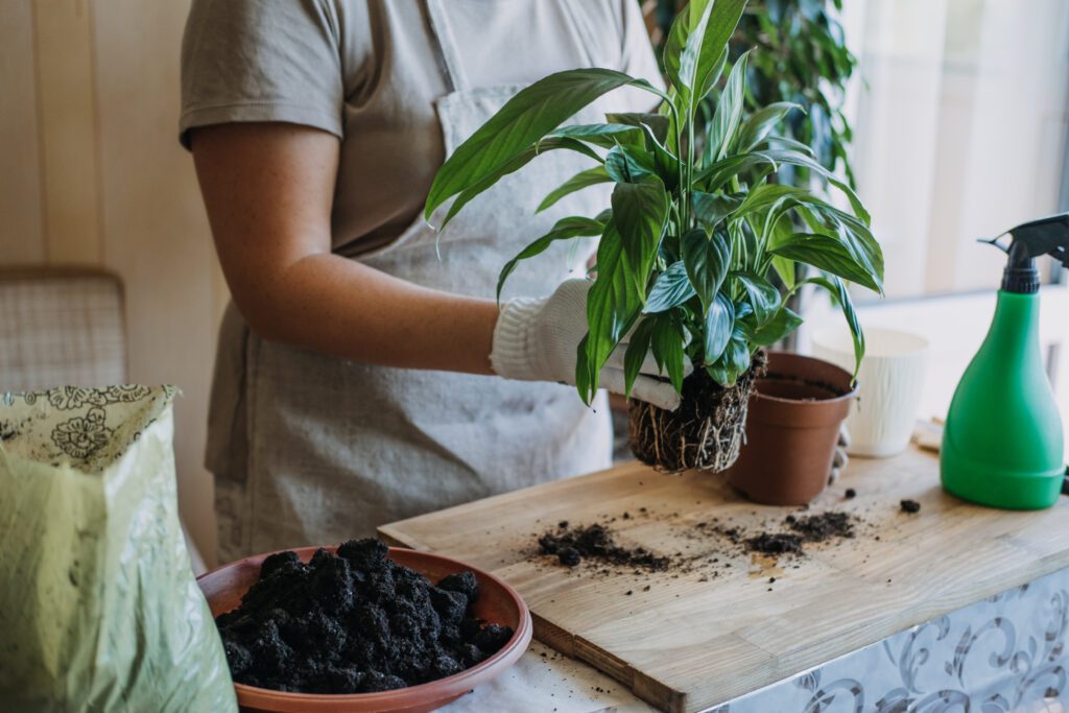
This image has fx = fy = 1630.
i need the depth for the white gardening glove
~1.38 m

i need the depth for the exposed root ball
~1.33 m

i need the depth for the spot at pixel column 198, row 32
~1.46 m

